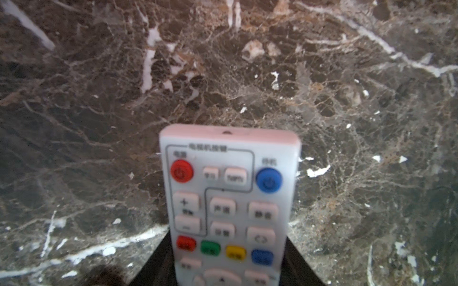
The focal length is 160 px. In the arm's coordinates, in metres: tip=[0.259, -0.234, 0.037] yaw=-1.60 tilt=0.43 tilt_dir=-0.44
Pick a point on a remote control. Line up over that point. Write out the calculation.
Remote control: at (229, 169)
Spot straight below the gripper: (222, 230)
Error right in the image ≈ -0.004 m
Error up in the image ≈ 0.044 m
Image right, in the arm's axes = (cos(yaw), sin(yaw)) = (cos(-1.60), sin(-1.60)) = (-0.029, -1.000)
Image up, in the arm's axes = (-sin(yaw), cos(yaw)) = (1.000, -0.029)
Move = error right · image right + error up · image up = -0.004 · (-0.029, -1.000) + 0.044 · (1.000, -0.029) = (0.044, 0.003) m
Target = tip + move = (0.259, -0.234) + (0.044, 0.003) = (0.303, -0.231) m
Distance to move = √(0.044² + 0.003²) = 0.044 m
Lined up to begin with (within 0.02 m)? 0.044 ≥ 0.02, so no
